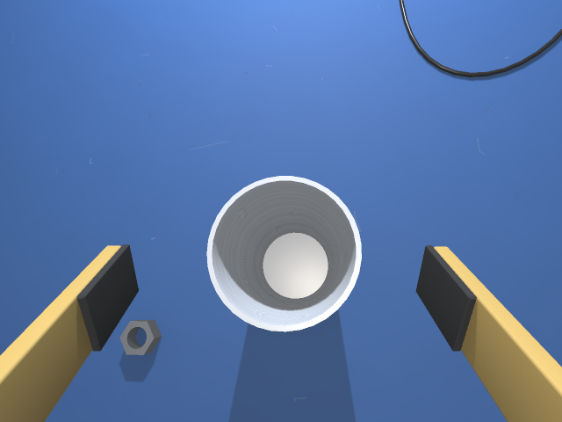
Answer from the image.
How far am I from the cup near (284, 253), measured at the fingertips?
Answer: 15.5 cm
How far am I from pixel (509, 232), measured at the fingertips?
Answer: 23.4 cm
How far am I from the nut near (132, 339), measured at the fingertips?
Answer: 21.1 cm
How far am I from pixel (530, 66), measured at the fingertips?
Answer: 32.7 cm
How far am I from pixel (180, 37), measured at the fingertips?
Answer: 33.1 cm
